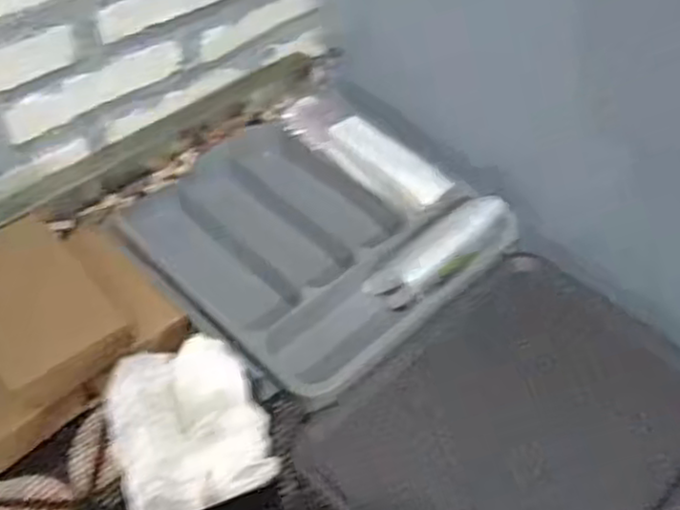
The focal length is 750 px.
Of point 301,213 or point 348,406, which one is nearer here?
point 348,406

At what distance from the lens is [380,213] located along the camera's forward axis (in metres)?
0.822

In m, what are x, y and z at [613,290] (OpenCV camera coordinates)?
(0.286, 0.037, 0.776)

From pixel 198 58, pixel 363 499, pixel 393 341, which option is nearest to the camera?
pixel 363 499

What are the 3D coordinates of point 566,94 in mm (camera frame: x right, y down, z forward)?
(231, -164, 759)

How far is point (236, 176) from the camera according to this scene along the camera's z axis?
870 millimetres

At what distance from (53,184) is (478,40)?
48.1 centimetres

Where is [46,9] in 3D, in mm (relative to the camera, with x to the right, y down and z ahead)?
(-269, -225, 689)

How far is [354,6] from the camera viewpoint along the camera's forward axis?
903 mm

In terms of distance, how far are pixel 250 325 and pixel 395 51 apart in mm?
385

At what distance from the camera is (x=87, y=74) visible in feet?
2.500

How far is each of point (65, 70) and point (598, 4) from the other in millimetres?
517

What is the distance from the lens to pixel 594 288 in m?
0.790

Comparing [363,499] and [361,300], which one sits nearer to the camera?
[363,499]

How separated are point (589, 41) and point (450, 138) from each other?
0.204 m

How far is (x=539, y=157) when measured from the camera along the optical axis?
80.4cm

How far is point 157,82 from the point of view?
2.714 ft

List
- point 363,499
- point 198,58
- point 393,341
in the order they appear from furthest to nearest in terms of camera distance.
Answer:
point 198,58 > point 393,341 > point 363,499

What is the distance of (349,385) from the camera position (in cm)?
70.8

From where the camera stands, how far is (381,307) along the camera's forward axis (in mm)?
746

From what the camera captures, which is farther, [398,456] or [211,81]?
[211,81]

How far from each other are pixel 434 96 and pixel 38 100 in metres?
0.429

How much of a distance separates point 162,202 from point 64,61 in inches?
7.09
